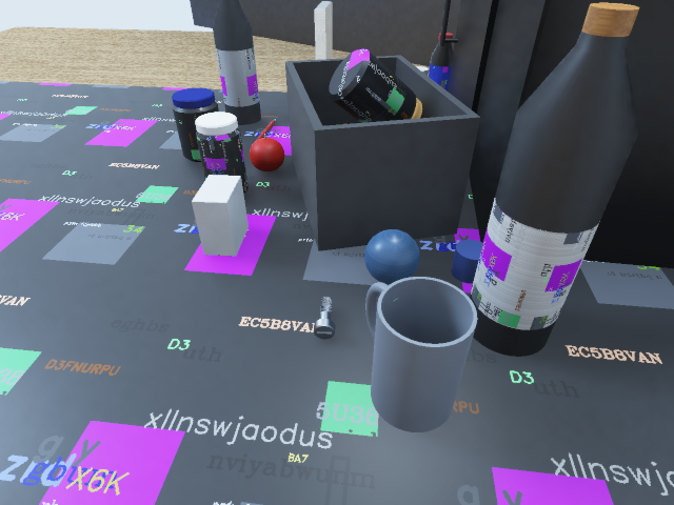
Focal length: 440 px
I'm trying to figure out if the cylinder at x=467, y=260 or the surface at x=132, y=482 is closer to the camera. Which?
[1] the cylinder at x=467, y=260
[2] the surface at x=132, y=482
[2] the surface at x=132, y=482
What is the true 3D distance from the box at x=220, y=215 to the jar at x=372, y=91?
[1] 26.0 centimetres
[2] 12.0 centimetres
[1] 26.0 centimetres
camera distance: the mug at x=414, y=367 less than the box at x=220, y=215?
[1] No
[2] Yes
[2] Yes
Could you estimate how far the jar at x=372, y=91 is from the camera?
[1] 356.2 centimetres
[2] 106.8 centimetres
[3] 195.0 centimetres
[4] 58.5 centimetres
[4] 58.5 centimetres
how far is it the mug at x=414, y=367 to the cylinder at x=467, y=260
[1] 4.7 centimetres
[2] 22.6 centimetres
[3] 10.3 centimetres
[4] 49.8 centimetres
[2] 22.6 centimetres
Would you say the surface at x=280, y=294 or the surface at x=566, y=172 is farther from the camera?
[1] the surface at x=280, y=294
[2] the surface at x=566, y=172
[1] the surface at x=280, y=294
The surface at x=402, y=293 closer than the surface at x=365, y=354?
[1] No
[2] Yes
[2] Yes
